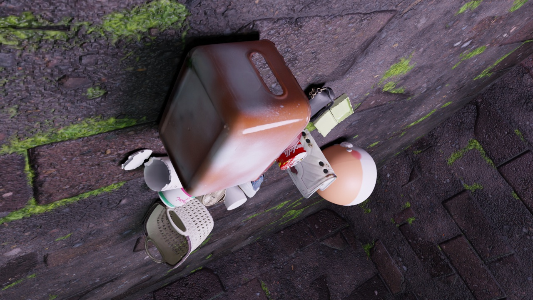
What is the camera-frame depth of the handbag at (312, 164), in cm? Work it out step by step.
Edge pixels: (302, 131), (334, 180)
Actual size across the line of sight ~ 18.7 cm
Apparent size = sqrt((334 - 302)**2 + (180 - 131)**2) = 59 px
Focal length ~ 380 px
Distance from the camera = focal length * actual size / apparent size = 380 * 18.7 / 59 = 120.4 cm
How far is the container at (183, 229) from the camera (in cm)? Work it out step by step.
Edge pixels: (144, 226), (213, 226)
Actual size across the line of sight ~ 21.4 cm
Apparent size = 213 - 144 = 69 px
Distance from the camera = focal length * actual size / apparent size = 380 * 21.4 / 69 = 117.9 cm
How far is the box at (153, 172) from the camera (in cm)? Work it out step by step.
Edge pixels: (133, 153), (181, 187)
Actual size across the line of sight ~ 13.2 cm
Apparent size = sqrt((181 - 133)**2 + (187 - 153)**2) = 59 px
Distance from the camera = focal length * actual size / apparent size = 380 * 13.2 / 59 = 85.0 cm
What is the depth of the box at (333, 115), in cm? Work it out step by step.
Edge pixels: (315, 127), (349, 99)
Actual size across the line of sight ~ 14.3 cm
Apparent size = sqrt((349 - 315)**2 + (127 - 99)**2) = 44 px
Distance from the camera = focal length * actual size / apparent size = 380 * 14.3 / 44 = 123.5 cm
